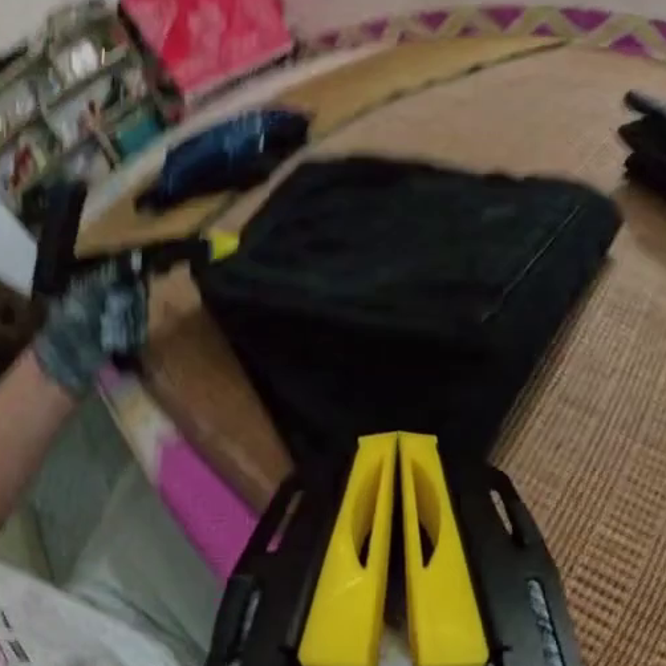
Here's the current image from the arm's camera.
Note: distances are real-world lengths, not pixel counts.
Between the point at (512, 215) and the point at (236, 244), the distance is 30.2 cm.
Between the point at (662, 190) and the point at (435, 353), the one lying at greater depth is the point at (662, 190).
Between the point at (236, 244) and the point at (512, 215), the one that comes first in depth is the point at (512, 215).
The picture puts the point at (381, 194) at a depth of 41.9 cm.
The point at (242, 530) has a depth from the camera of 23.0 cm.
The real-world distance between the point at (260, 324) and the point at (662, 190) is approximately 45.8 cm.
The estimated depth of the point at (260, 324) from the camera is 33.4 cm.
